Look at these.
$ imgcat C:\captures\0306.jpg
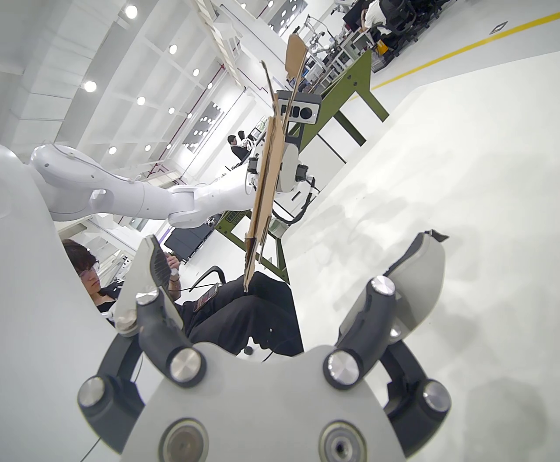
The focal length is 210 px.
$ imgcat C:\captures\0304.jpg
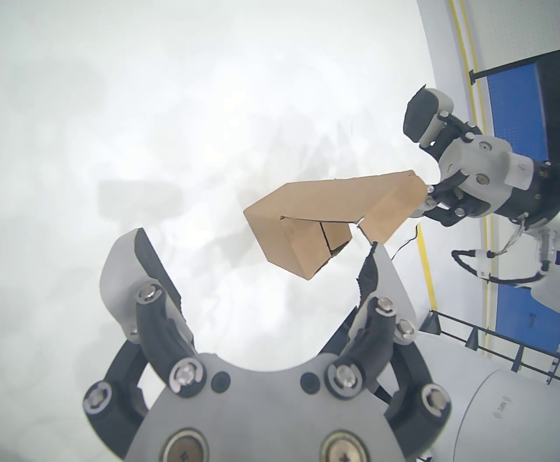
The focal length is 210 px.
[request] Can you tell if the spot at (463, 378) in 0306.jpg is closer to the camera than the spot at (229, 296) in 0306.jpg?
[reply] yes
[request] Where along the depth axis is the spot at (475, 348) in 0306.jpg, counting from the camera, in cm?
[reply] 16.6 centimeters
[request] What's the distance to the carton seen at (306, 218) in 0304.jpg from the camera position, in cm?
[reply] 17.0 centimeters
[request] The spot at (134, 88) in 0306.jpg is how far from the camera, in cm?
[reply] 440.8 centimeters
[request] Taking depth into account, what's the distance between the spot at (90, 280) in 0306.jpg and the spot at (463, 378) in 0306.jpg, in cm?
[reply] 106.2 centimeters
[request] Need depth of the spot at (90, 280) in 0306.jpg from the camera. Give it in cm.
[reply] 79.5 centimeters
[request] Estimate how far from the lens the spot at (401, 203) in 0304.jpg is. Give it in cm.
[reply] 15.0 centimeters
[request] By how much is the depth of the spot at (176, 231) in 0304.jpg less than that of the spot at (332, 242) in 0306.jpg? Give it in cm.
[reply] 23.7 centimeters
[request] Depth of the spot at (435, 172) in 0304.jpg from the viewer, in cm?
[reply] 52.5 centimeters
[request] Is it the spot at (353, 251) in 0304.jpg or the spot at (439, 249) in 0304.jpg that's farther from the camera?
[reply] the spot at (439, 249) in 0304.jpg
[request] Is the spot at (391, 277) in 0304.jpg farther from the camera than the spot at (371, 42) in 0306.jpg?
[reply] no
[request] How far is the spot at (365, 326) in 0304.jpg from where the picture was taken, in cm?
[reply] 7.6 centimeters
